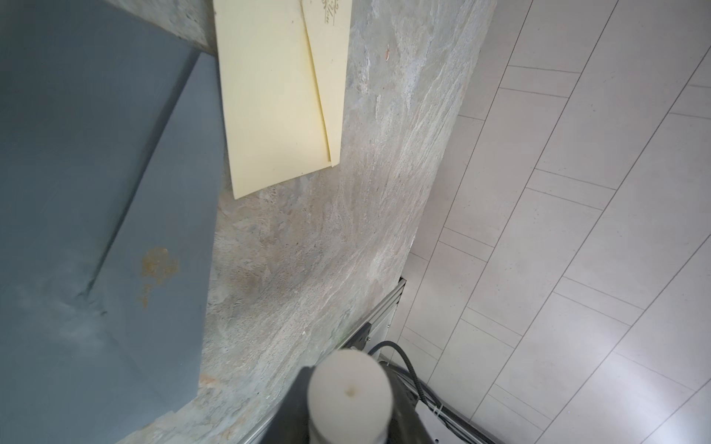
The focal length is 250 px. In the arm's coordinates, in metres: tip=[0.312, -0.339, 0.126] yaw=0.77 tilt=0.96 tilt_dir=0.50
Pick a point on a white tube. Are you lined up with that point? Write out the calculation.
White tube: pixel (350, 387)
Going straight down, the gripper lands at: (182, 253)
Error right in the picture ≈ -0.007 m, after correcting for the viewing angle (in raw pixels, the point is right of the landing spot)
Error up in the picture ≈ 0.022 m, after correcting for the viewing angle (in raw pixels, the point is below the landing spot)
Picture right, in the arm's axes = (cos(yaw), sin(yaw)) = (cos(0.77), sin(0.77)) = (0.718, 0.696)
Picture up, in the arm's axes = (-sin(yaw), cos(yaw)) = (-0.696, 0.718)
Move = error right · picture right + error up · picture up = -0.007 · (0.718, 0.696) + 0.022 · (-0.696, 0.718) = (-0.020, 0.011) m
Target = tip + move = (0.312, -0.339) + (-0.020, 0.011) = (0.292, -0.328) m
Length of the move = √((-0.020)² + 0.011²) = 0.023 m
Lined up (within 0.02 m)? 0.023 ≥ 0.02, so no
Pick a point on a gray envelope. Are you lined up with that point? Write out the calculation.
Gray envelope: pixel (96, 192)
Going straight down, the gripper lands at: (182, 253)
Error right in the picture ≈ -0.018 m
Error up in the picture ≈ 0.046 m
Picture right, in the arm's axes = (cos(yaw), sin(yaw)) = (cos(0.77), sin(0.77)) = (0.718, 0.696)
Picture up, in the arm's axes = (-sin(yaw), cos(yaw)) = (-0.696, 0.718)
Move = error right · picture right + error up · picture up = -0.018 · (0.718, 0.696) + 0.046 · (-0.696, 0.718) = (-0.045, 0.020) m
Target = tip + move = (0.312, -0.339) + (-0.045, 0.020) = (0.267, -0.319) m
Length of the move = √((-0.045)² + 0.020²) = 0.049 m
Lined up (within 0.02 m)? 0.049 ≥ 0.02, so no
